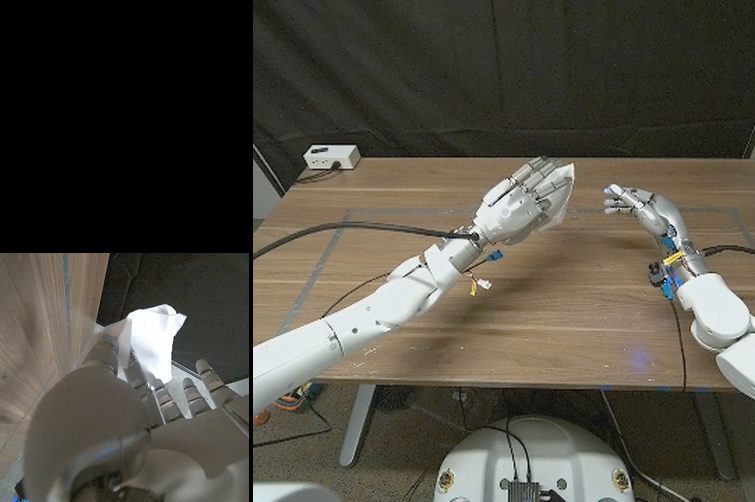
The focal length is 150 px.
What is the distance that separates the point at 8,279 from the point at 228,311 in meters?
0.607

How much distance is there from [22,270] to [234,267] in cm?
50.9

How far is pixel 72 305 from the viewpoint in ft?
1.556

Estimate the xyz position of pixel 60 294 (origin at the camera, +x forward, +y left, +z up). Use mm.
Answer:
(386, 137, 169)

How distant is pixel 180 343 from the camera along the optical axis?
77.5 centimetres

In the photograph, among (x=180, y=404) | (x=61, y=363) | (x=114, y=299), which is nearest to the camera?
(x=61, y=363)

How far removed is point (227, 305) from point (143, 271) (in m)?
0.322

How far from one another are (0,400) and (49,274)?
250mm

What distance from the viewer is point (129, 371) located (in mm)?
134

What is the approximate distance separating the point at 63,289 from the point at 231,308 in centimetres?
53.3

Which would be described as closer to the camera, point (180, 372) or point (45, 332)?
point (45, 332)

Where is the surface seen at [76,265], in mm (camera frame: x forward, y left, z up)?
(388, 102, 234)

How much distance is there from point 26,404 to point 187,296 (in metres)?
0.623

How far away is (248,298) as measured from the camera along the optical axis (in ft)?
1.458

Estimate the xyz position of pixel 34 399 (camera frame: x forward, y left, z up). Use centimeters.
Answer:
(55.9, 27.7, -6.5)

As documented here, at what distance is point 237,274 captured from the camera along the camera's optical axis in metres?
0.411

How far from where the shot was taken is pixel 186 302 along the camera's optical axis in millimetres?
569

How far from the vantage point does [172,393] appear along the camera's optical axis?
38.99 inches

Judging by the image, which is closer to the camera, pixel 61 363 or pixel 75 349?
pixel 61 363

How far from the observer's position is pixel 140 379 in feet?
0.430

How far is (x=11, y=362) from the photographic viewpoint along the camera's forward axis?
344 millimetres

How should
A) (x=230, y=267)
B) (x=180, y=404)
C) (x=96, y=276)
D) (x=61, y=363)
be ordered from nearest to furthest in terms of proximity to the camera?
(x=230, y=267) < (x=96, y=276) < (x=61, y=363) < (x=180, y=404)

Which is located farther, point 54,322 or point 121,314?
point 121,314
